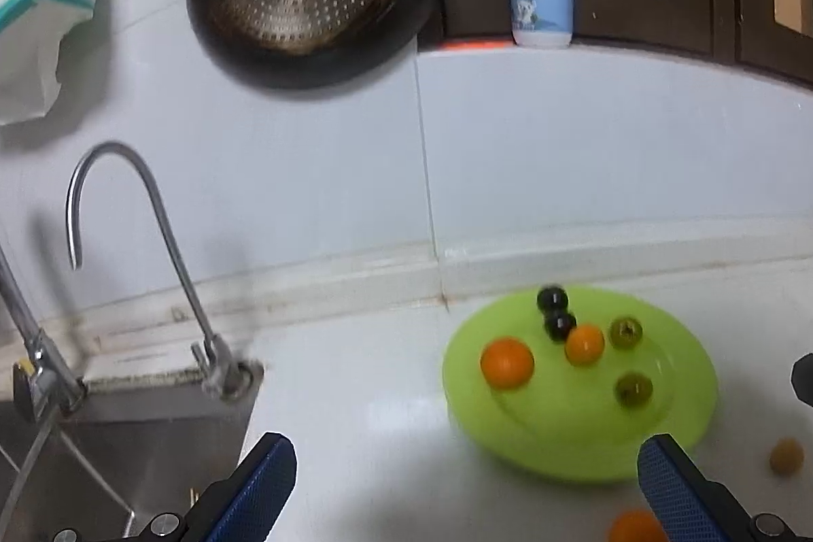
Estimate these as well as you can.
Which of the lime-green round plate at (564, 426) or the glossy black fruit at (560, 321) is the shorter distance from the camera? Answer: the lime-green round plate
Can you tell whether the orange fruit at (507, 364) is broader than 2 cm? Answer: yep
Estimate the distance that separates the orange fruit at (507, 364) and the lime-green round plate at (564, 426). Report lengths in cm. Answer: about 6.0 cm
